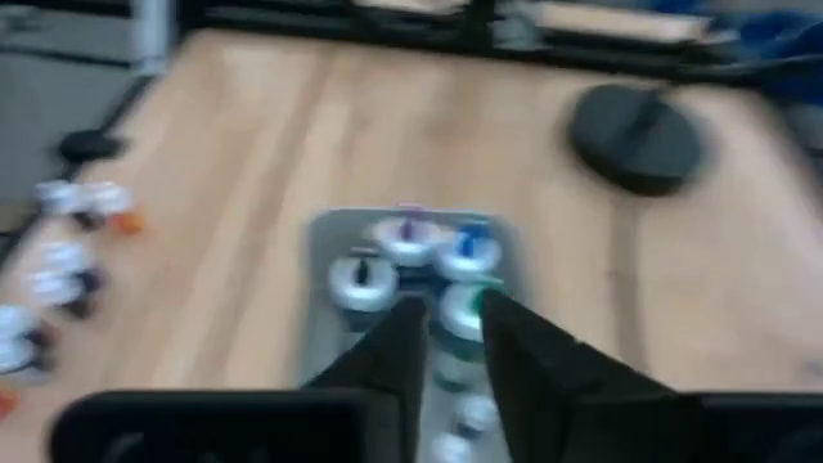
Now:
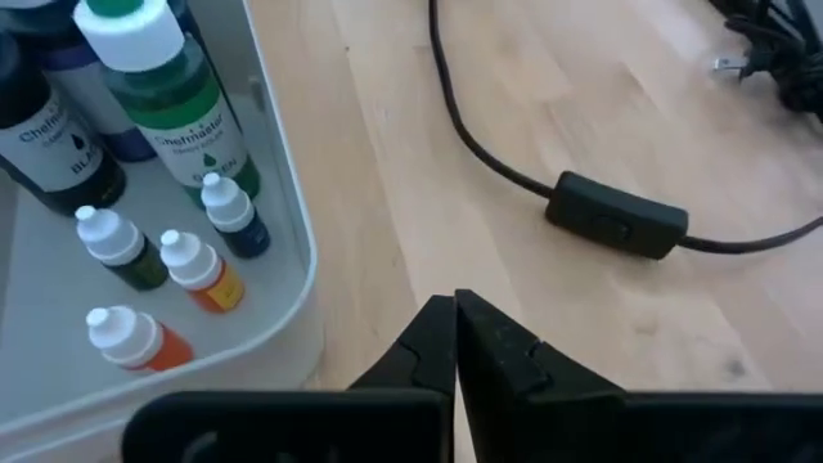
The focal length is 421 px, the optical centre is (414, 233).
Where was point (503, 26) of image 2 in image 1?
[676, 263]
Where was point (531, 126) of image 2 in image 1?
[689, 374]
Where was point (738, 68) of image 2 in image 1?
out of view
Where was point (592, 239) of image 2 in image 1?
out of view
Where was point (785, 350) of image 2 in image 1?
out of view
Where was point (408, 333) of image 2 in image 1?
on the gripper
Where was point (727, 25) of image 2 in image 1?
out of view
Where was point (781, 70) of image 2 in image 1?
out of view
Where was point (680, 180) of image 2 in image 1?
out of view
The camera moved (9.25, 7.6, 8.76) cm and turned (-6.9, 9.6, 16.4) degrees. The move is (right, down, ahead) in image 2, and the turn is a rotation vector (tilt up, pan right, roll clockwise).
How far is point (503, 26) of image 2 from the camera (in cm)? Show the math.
Same point in image 1: (676, 263)
Lens distortion: small
With the camera's turn undone = (676, 263) rotated by (6.9, -9.6, -16.4) degrees = (580, 152)
Shift in y = 152 - 26 = 126 px
Pixels from centre = 152 - 233 = -81 px
Depth = (focal length * move down - pixels from centre * move ahead) / shift = (421 * 7.6 - (-81) * 8.76) / 126 = (3199.6 - (-709.56)) / 126 = 3909.16 / 126 = 31.0 cm
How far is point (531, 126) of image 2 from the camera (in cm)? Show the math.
Same point in image 1: (689, 374)
Lens distortion: small
With the camera's turn undone = (689, 374) rotated by (6.9, -9.6, -16.4) degrees = (612, 246)
Shift in y = 246 - 126 = 120 px
Pixels from centre = 246 - 233 = 13 px
Depth = (focal length * move down - pixels from centre * move ahead) / shift = (421 * 7.6 - 13 * 8.76) / 120 = (3199.6 - 113.88) / 120 = 3085.72 / 120 = 25.7 cm
